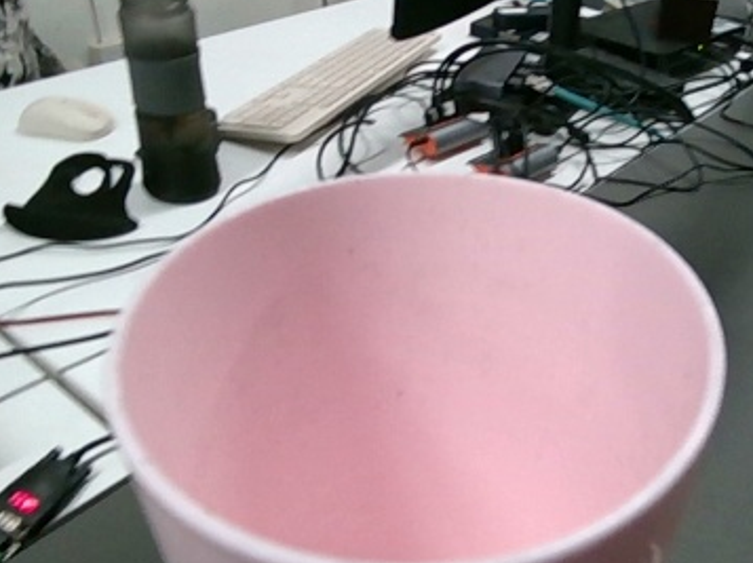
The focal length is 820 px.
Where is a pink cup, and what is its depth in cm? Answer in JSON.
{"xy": [422, 443], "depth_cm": 14.9}
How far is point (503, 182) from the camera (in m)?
0.127
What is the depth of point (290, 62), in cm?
120.7
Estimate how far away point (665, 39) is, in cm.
124.2
